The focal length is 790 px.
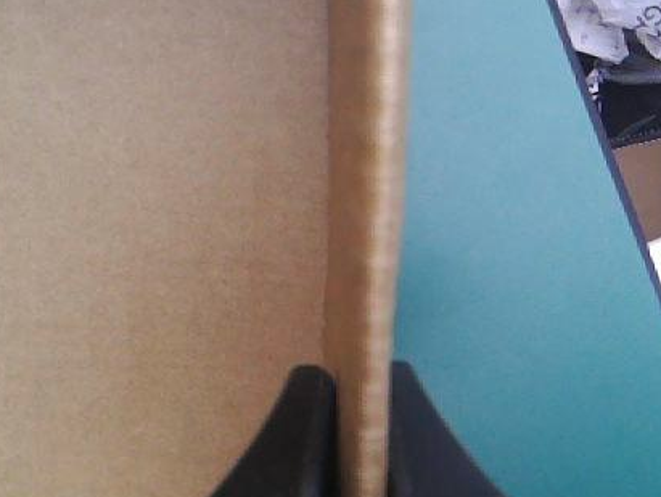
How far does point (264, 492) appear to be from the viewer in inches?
3.34

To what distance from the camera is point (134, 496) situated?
0.183 meters

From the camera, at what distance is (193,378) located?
6.97 inches

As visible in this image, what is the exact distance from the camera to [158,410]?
0.587 ft

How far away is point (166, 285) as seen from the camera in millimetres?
173

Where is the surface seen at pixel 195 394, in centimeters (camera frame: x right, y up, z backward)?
(-3.0, -3.2, -17.8)

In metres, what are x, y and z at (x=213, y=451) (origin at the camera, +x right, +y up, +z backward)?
(-0.026, -0.045, -0.180)

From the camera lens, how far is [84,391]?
18.0 centimetres

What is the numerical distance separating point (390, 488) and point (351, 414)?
1.8 centimetres

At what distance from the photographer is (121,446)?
0.595 feet

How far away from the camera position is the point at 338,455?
4.09 inches

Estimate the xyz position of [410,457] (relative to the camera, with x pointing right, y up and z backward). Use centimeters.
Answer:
(0.9, -2.4, -9.2)

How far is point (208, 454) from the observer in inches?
7.08
